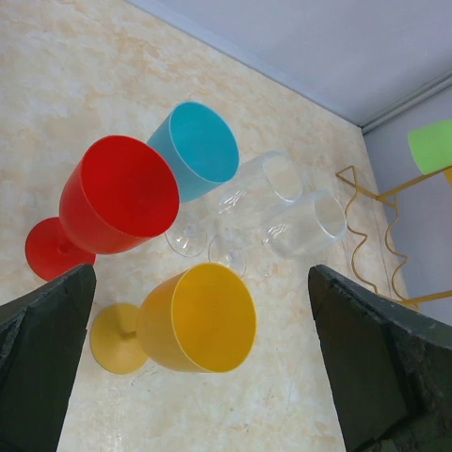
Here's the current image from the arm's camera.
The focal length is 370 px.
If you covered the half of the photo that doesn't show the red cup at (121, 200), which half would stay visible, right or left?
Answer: left
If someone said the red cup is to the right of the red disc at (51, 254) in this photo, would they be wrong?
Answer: no
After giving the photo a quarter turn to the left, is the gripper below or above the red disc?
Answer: above
